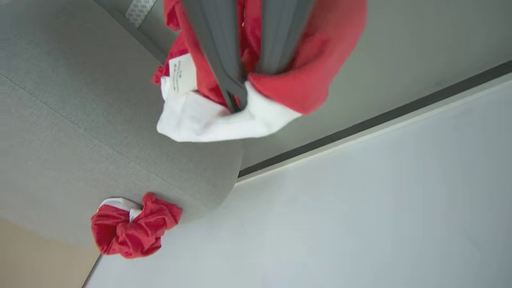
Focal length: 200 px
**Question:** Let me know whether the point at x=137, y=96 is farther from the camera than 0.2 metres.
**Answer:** yes

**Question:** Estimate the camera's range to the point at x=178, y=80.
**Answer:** 0.122 metres

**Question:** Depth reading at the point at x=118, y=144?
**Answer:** 0.346 metres

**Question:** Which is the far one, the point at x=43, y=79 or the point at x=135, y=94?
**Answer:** the point at x=135, y=94

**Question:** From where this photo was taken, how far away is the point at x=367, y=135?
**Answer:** 0.585 metres

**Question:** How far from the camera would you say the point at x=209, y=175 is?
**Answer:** 0.458 metres

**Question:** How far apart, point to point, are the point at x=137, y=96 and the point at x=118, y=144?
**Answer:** 0.099 metres

